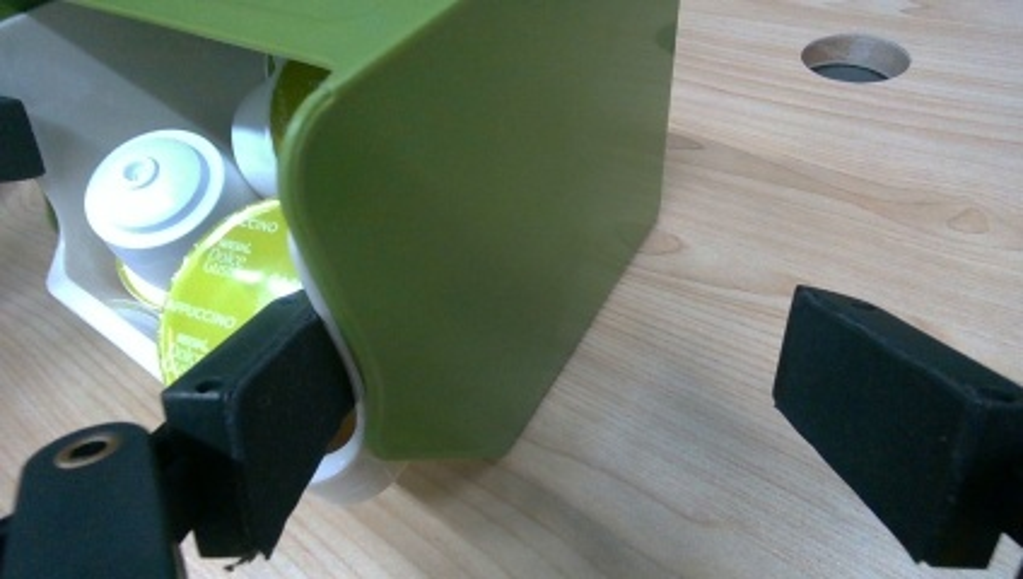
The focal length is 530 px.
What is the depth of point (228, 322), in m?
0.099
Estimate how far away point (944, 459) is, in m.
0.063
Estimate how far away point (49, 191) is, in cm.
15.1
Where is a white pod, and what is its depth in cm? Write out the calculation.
Location: (167, 186)
Opposite edges: (112, 249), (211, 144)
Size in pixels = √((211 - 112)² + (249 - 144)²) = 144 px
Physical size ≈ 3.9 cm
Distance = focal length × physical size / size in pixels = 530 × 3.9 / 144 = 14.4 cm
